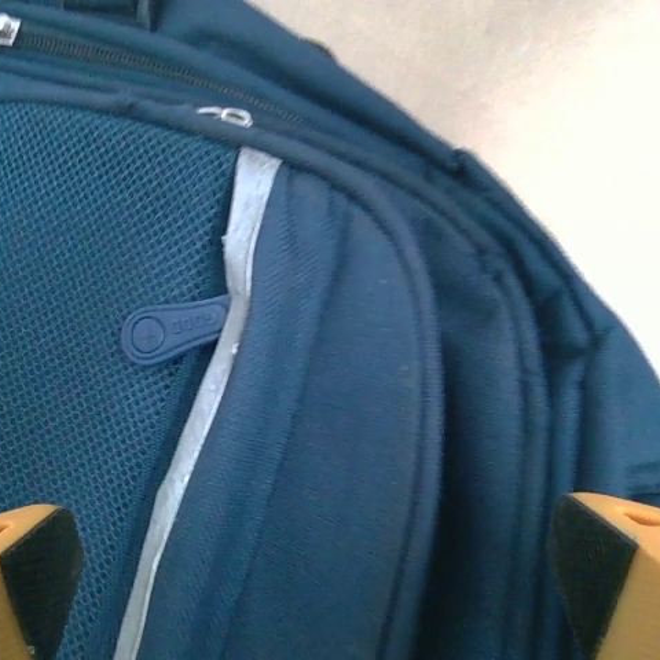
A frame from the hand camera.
[request] Scanning this image left to right, as in English, would you reach the zip seen at x=2, y=30 before or after the centre?
1. after
2. before
[reply] 2. before
[request] Laying a cloth over one half of the frame, left or right, which half leaves the zip seen at x=2, y=30 covered?
1. right
2. left
[reply] 2. left
